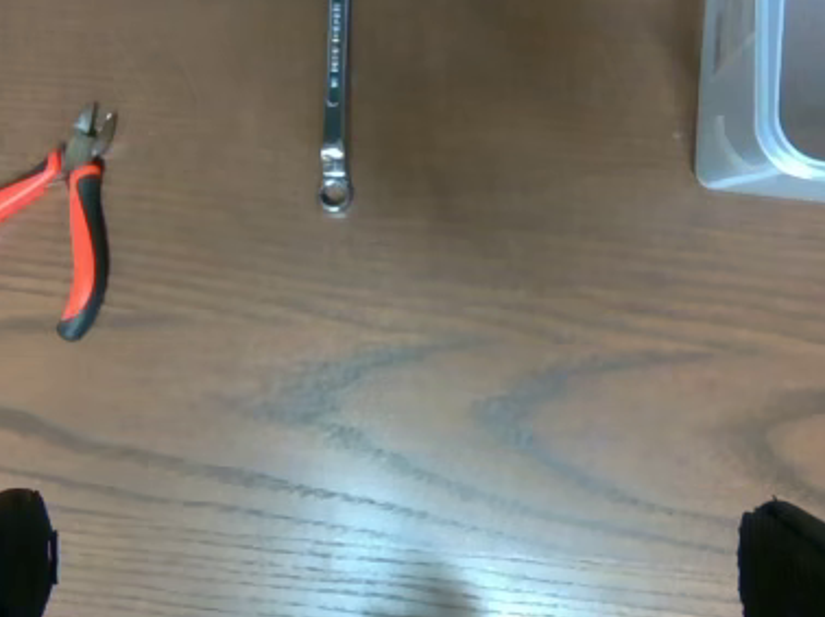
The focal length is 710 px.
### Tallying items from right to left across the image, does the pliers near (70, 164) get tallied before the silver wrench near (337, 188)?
no

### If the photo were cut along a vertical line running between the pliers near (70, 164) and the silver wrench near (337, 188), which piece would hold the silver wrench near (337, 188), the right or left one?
right

